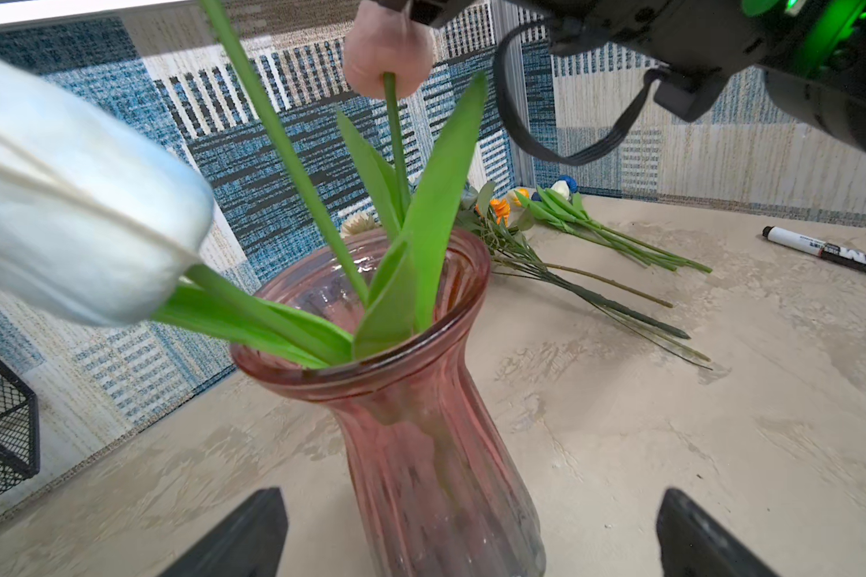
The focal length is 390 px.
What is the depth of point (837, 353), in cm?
33.8
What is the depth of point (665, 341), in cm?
39.0
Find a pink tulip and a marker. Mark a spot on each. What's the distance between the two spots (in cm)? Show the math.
Pink tulip: at (386, 49), depth ≈ 14.6 cm
Marker: at (845, 257), depth ≈ 41.8 cm
Difference in the image plane ≈ 44.0 cm
Depth difference = 41.8 - 14.6 = 27.2 cm
Distance = √(difference in the image plane² + depth difference²) = √(44.0² + 27.2²) = 51.7 cm
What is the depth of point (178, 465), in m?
0.381
